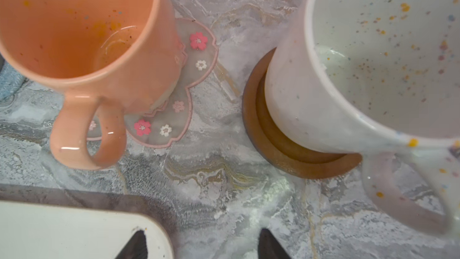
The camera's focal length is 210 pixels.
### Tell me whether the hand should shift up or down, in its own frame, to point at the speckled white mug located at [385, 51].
Move up.

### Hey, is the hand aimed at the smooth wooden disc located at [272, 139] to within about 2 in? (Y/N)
N

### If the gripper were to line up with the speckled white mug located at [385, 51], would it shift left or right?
That's right.

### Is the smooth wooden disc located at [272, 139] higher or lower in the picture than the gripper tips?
The smooth wooden disc located at [272, 139] is higher in the picture.

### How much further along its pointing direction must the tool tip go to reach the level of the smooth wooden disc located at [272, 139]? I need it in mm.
85 mm along the approach axis.

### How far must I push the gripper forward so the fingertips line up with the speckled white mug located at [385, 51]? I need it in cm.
Estimated 8.6 cm.

